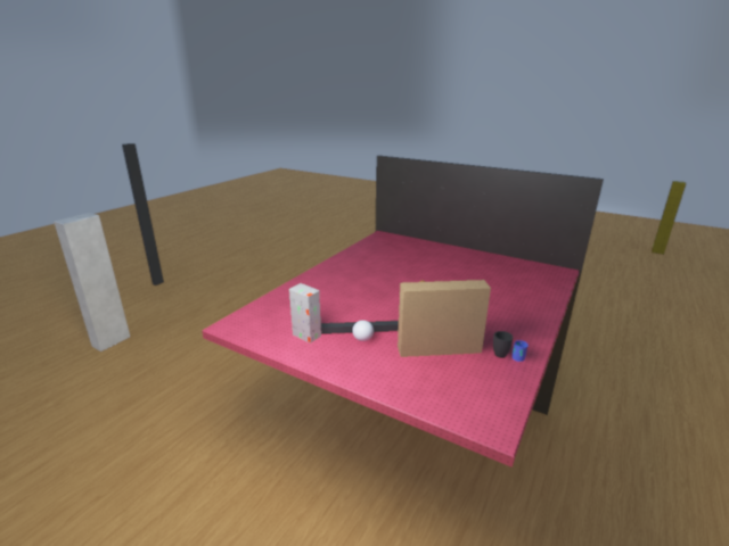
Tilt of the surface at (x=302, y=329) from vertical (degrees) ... 0
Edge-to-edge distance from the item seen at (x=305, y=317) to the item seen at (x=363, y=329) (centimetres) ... 9.1
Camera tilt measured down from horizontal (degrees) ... 25
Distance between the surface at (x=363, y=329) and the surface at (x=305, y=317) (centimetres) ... 16.0
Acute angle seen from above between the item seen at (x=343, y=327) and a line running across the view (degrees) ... 5
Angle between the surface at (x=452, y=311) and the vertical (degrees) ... 0
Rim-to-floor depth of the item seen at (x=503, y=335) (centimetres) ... 5.3
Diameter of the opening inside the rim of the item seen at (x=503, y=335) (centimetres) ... 4.2
